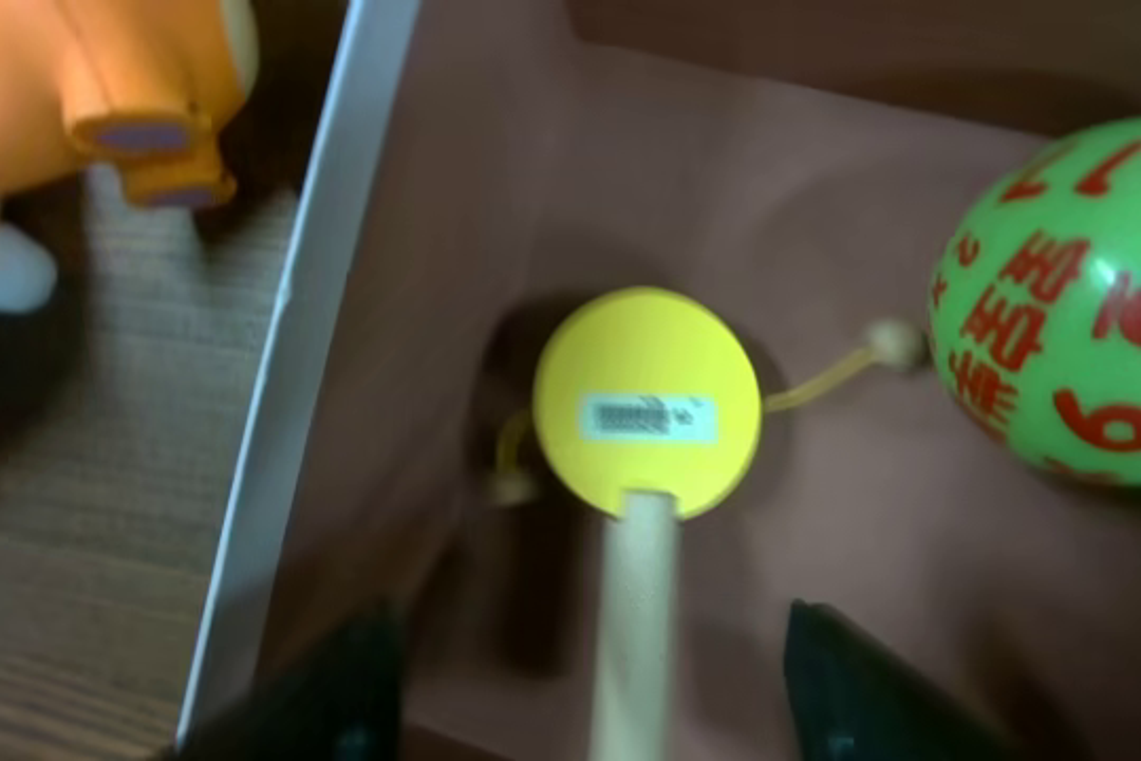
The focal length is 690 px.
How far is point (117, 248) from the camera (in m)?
0.200
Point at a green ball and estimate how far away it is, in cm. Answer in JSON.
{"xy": [1112, 284], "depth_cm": 10.3}
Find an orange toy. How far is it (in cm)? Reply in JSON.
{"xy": [83, 81], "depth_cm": 13.7}
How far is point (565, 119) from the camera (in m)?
0.177
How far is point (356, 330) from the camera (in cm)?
10.9
